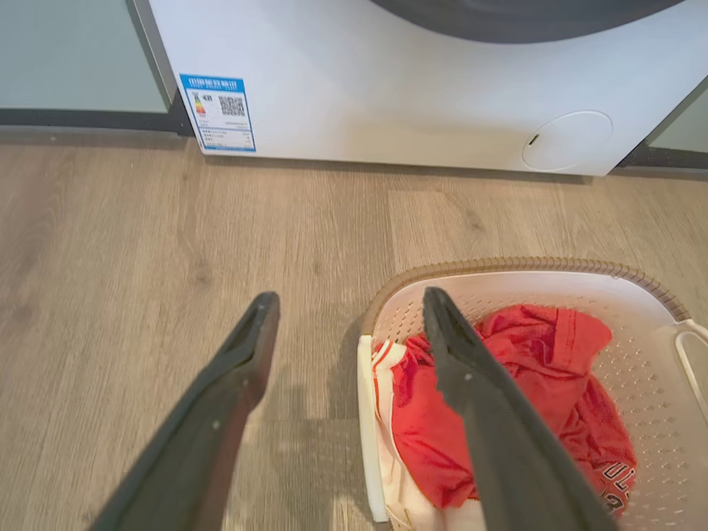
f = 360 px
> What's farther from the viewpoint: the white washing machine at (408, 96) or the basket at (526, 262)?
the white washing machine
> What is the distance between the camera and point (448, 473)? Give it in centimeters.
31.8 centimeters
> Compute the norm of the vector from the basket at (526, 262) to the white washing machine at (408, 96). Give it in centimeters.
22.7 centimeters
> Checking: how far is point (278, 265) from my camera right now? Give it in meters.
0.457 meters
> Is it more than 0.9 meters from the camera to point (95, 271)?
no
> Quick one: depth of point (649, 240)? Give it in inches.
21.2 inches
